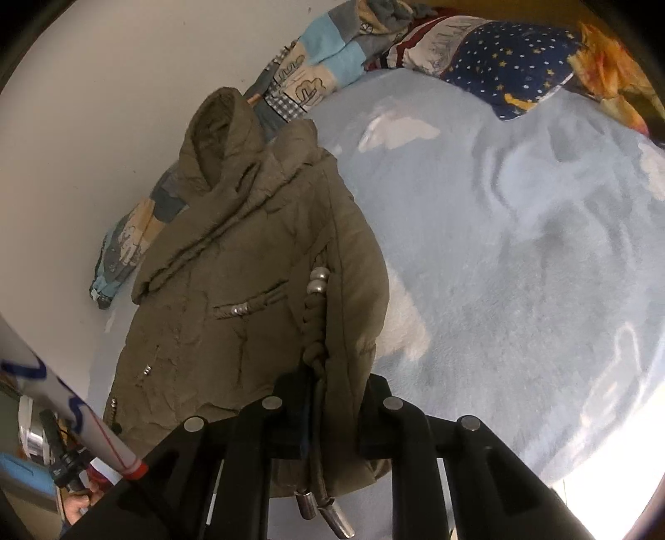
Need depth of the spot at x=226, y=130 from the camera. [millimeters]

568 mm

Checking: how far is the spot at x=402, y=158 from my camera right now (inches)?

11.2 in

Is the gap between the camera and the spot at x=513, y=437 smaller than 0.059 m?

nope

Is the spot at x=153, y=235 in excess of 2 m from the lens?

nope

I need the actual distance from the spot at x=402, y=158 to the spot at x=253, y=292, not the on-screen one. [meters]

0.240 m

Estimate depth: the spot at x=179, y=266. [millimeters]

383 mm

